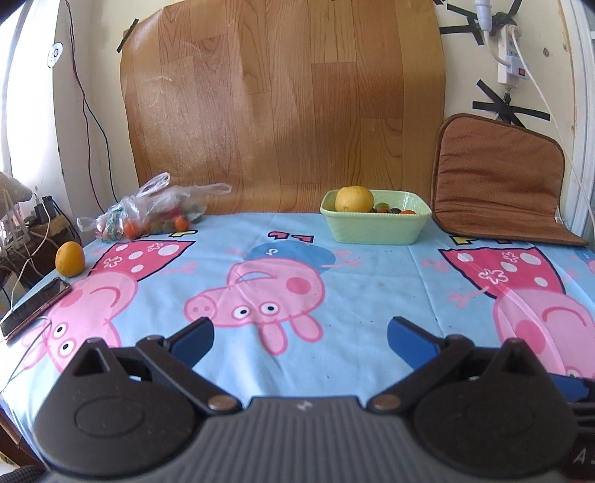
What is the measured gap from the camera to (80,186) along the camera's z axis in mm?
574

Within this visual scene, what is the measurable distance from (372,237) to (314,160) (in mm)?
250

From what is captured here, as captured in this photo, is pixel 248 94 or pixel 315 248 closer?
pixel 315 248

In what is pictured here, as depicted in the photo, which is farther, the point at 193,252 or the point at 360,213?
the point at 193,252

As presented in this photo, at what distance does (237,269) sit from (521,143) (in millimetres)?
637

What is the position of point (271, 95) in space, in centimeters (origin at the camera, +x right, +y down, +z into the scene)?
(-6.8, -32.9, 50.0)

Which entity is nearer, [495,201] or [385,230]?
[385,230]

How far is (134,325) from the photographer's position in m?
0.266

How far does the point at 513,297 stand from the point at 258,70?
1.952ft

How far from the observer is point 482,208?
1.674 ft

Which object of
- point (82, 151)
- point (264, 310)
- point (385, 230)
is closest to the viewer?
point (264, 310)

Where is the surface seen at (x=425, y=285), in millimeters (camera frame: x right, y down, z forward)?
(144, 36, 307)

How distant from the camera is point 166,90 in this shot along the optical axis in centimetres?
51.5

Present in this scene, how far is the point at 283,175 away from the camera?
1.947ft

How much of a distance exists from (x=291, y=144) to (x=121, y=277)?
41.6 cm

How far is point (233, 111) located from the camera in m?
0.530

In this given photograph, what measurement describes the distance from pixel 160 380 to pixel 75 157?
81.0 cm

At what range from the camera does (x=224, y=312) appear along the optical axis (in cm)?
28.8

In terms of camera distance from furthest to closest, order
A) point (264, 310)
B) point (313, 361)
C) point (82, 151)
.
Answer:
point (82, 151)
point (264, 310)
point (313, 361)

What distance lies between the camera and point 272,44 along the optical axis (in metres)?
0.443

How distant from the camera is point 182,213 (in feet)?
1.727

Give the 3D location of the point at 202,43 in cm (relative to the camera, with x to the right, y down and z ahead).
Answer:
(-22.5, -47.0, 45.0)

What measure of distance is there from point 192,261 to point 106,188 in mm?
537
